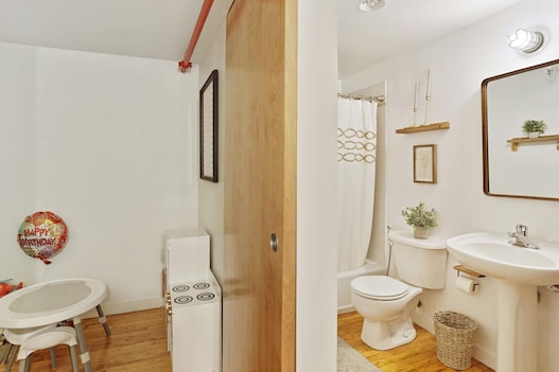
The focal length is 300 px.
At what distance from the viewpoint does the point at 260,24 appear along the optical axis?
3.87 ft

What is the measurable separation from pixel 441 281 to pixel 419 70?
5.65ft

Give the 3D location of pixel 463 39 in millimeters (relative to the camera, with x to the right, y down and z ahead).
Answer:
(1335, -1069, 2251)

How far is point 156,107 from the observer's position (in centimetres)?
282

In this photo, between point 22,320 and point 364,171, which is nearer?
point 22,320

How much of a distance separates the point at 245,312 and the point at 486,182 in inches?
72.6

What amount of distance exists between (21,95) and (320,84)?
107 inches

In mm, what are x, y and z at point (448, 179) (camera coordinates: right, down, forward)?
(1307, -50, 2400)

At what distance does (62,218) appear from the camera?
2.54m

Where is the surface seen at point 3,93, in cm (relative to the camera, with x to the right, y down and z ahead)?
(-223, -75, 237)

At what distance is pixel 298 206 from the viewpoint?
3.15ft

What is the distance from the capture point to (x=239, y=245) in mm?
1504

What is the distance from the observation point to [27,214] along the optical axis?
8.03ft

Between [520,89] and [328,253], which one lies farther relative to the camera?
[520,89]

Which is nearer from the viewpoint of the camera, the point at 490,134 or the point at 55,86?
the point at 490,134

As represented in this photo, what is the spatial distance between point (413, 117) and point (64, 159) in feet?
9.97

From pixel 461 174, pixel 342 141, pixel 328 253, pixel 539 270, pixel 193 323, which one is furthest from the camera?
pixel 342 141

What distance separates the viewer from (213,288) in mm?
2112

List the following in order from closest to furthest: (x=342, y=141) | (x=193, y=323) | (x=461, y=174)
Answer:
(x=193, y=323) → (x=461, y=174) → (x=342, y=141)

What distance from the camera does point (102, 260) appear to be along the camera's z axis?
8.81ft

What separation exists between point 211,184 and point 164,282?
91 cm

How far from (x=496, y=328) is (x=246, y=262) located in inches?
72.5

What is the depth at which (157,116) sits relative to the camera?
9.28 feet
